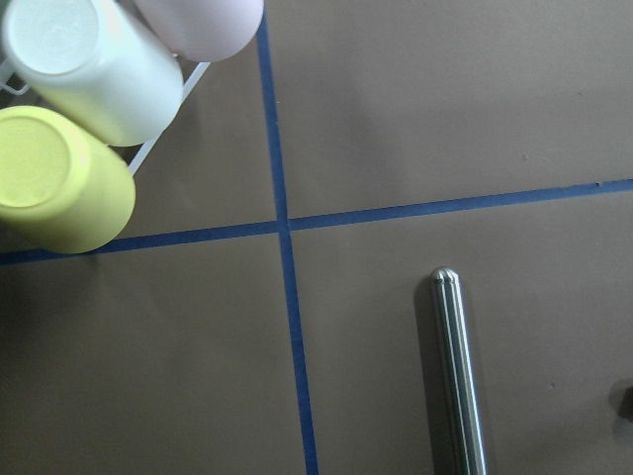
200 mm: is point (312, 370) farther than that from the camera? Yes
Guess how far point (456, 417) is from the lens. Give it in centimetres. Roughly 36.5 cm
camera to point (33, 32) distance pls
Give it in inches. Roughly 8.5 in
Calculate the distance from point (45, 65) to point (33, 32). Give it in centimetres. Roughly 1.7 cm
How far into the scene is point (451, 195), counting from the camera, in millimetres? Roughly 379 mm
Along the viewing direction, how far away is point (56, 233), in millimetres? Roughly 242 mm
